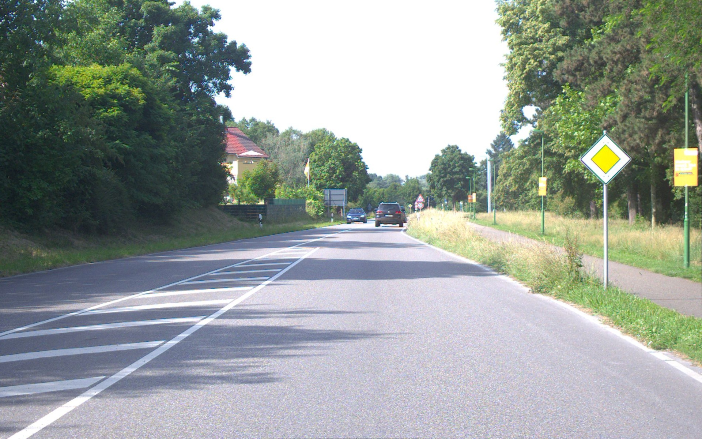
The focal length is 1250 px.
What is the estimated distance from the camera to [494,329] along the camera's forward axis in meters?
15.7

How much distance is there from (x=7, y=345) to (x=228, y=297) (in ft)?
22.7

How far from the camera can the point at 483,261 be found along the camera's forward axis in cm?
3342

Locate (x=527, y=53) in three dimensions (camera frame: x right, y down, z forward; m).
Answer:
(9.90, -8.92, 69.60)

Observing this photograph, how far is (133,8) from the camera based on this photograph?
65.9 m

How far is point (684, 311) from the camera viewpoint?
17.7 meters

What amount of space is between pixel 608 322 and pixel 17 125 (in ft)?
91.5

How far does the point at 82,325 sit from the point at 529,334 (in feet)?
18.5

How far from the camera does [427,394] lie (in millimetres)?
10251

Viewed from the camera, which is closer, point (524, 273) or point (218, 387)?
point (218, 387)

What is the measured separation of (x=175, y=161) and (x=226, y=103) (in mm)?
8323

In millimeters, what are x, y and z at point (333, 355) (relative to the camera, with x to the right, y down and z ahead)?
(-150, 1434, 12915)

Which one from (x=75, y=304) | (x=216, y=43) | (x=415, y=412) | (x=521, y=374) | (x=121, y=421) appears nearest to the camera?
(x=121, y=421)

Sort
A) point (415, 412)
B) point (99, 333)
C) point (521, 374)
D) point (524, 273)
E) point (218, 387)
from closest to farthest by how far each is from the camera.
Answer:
point (415, 412) < point (218, 387) < point (521, 374) < point (99, 333) < point (524, 273)

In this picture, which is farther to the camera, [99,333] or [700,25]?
[700,25]

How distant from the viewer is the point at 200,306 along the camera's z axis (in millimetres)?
18826

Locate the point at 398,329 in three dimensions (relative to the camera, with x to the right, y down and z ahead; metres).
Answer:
(0.62, 1.42, 15.59)

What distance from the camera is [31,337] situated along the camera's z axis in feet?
48.0

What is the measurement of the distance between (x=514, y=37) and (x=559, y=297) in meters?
51.2

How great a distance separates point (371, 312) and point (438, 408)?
8.20 m

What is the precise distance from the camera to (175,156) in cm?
5140

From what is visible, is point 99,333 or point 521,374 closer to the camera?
point 521,374

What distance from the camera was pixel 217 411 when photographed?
9.30 meters
